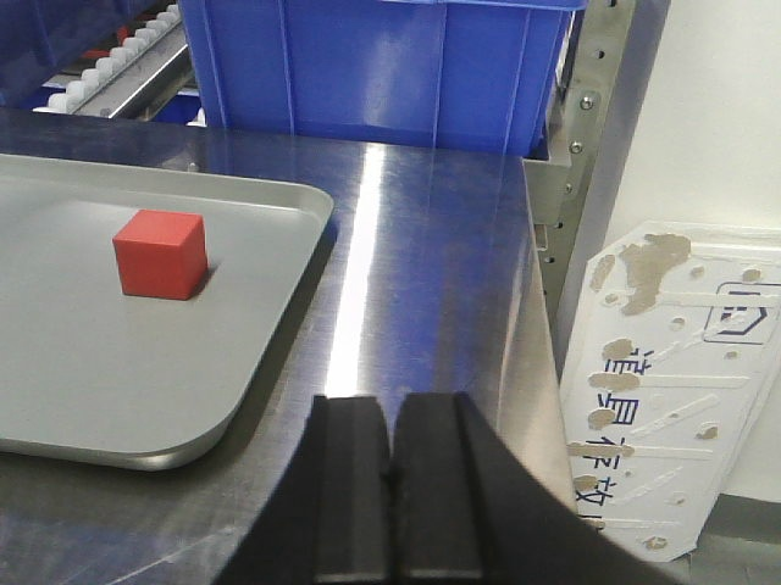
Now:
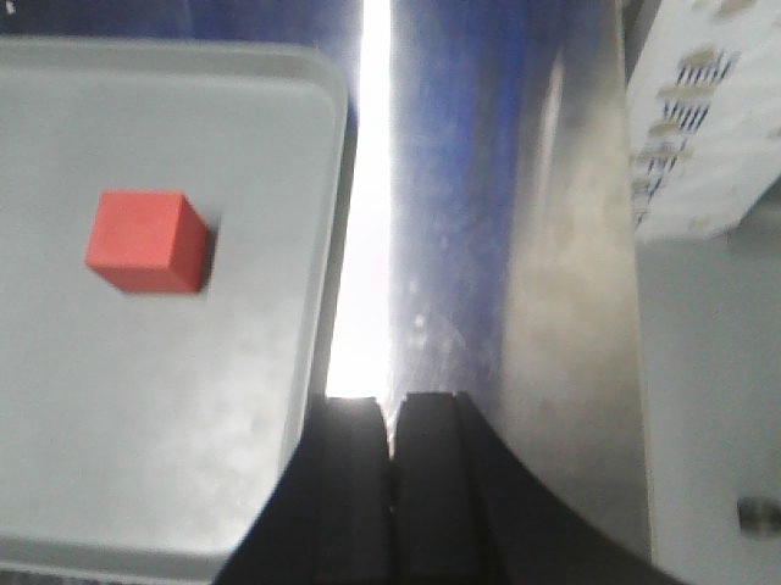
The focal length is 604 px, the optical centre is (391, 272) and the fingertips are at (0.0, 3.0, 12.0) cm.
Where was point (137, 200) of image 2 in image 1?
[165, 214]
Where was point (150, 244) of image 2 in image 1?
[167, 234]
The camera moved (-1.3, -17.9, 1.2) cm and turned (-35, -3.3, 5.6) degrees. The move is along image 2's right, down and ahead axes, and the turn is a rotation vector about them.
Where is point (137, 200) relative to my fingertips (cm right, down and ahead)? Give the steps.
In image 1: (165, 214)
Lens distortion: small
Without the rotation = (165, 214) rotated by (35, 3.3, -5.6) degrees = (119, -204)
Disparity in y = -204 - 200 = -404 px
Pixels from centre = -204 - 272 = -476 px
Depth = (focal length * move down - pixels from centre * move ahead) / disparity = (604 * (-17.9) - (-476) * 1.2) / (-404) = (-10811.6 - (-571.2)) / (-404) = -10240.4 / (-404) = 25.3 cm
Right of the camera = (x - centre x) * depth / focal length = (137 - 391) * 25.3 / 604 = -10.6 cm
Down from the camera = (y - centre y) * depth / focal length = (200 - 272) * 25.3 / 604 = -3.0 cm
Offset = (right, down, depth) - fingertips = (-10.6, -3.0, 25.3) - (0.0, 3.0, 12.0) = (-10.6, -6.0, 13.3) cm
Between the fingers? no
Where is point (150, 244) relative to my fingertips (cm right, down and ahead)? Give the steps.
In image 1: (167, 234)
Lens distortion: small
Without the rotation = (167, 234) rotated by (35, 3.3, -5.6) degrees = (131, -173)
Disparity in y = -173 - 244 = -417 px
Pixels from centre = -173 - 272 = -445 px
Depth = (focal length * move down - pixels from centre * move ahead) / disparity = (604 * (-17.9) - (-445) * 1.2) / (-417) = (-10811.6 - (-534)) / (-417) = -10277.6 / (-417) = 24.6 cm
Right of the camera = (x - centre x) * depth / focal length = (150 - 391) * 24.6 / 604 = -9.8 cm
Down from the camera = (y - centre y) * depth / focal length = (244 - 272) * 24.6 / 604 = -1.1 cm
Offset = (right, down, depth) - fingertips = (-9.8, -1.1, 24.6) - (0.0, 3.0, 12.0) = (-9.8, -4.1, 12.6) cm
Between the fingers? no
